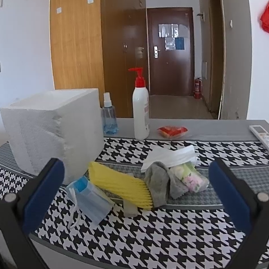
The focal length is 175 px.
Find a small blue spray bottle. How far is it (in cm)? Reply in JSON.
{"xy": [109, 117], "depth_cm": 52.7}
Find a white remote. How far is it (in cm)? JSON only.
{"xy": [268, 139], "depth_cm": 38.1}
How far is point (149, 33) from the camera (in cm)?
363.5
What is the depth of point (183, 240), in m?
0.188
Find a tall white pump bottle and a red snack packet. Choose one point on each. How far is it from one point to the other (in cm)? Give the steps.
Tall white pump bottle: at (142, 109), depth: about 46.5 cm
Red snack packet: at (172, 131), depth: about 48.7 cm
Gap in the image plane: about 10.6 cm
Depth gap = 48.7 - 46.5 = 2.2 cm
Distance = sqrt(gap in the image plane^2 + depth gap^2) = sqrt(10.6^2 + 2.2^2) = 10.8 cm
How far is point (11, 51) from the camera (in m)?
1.076
